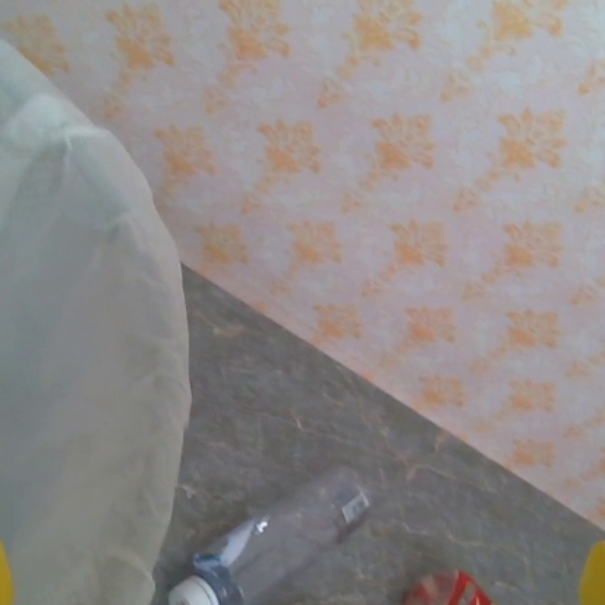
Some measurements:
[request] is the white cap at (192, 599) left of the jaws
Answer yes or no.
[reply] Yes
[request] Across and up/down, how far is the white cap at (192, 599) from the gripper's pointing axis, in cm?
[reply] Move 6.4 centimeters to the left and 22.7 centimeters down.
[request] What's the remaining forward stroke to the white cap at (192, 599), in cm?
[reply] About 18.9 centimeters, forward only.
